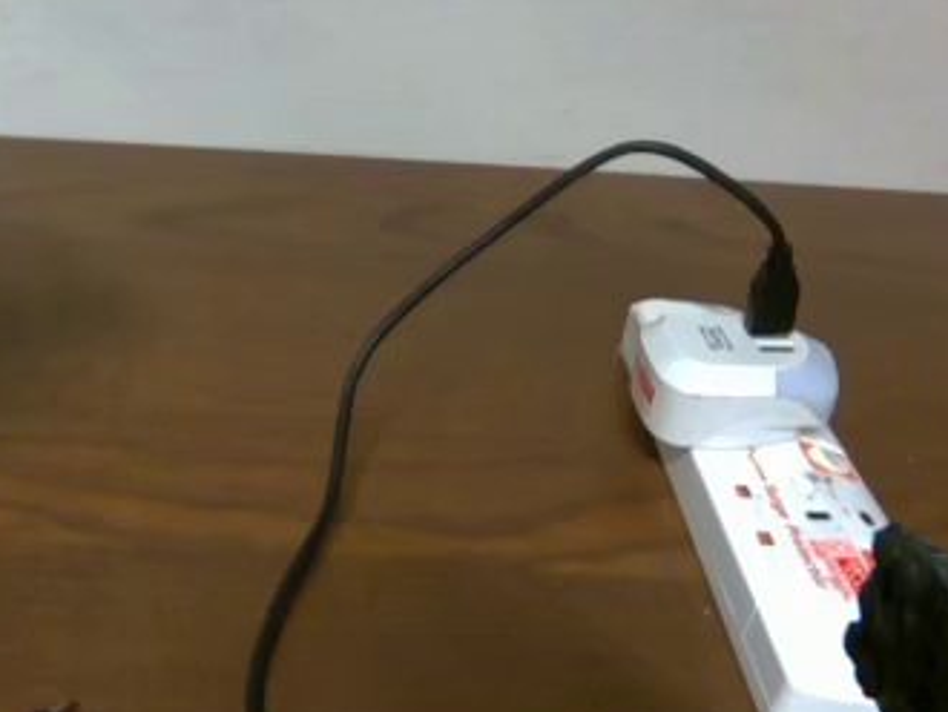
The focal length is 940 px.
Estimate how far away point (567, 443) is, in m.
0.371
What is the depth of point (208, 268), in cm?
47.3
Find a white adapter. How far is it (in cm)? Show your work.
Position in the image: (733, 391)
Edge pixels: (696, 547), (861, 481)
Size in pixels = sqrt((861 - 696)^2 + (547 - 481)^2) = 178 px
Real size ≈ 6.1 cm
Depth = focal length * real size / size in pixels = 940 * 6.1 / 178 = 32.2 cm
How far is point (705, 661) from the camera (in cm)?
28.6
